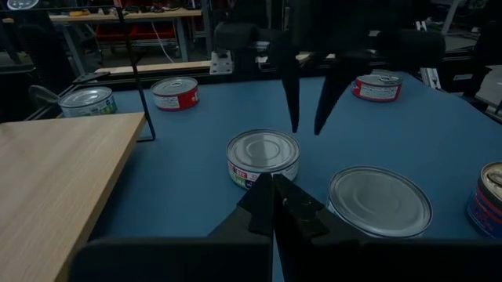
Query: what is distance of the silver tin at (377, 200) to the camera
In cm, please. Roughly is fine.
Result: Around 23 cm.
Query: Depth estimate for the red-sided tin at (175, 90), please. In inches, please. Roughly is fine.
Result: About 18 in from the camera.
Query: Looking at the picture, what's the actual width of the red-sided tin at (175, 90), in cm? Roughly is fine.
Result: About 8 cm, judging by the image.
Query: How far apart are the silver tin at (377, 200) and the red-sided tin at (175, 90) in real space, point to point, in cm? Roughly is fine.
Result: Close to 36 cm.
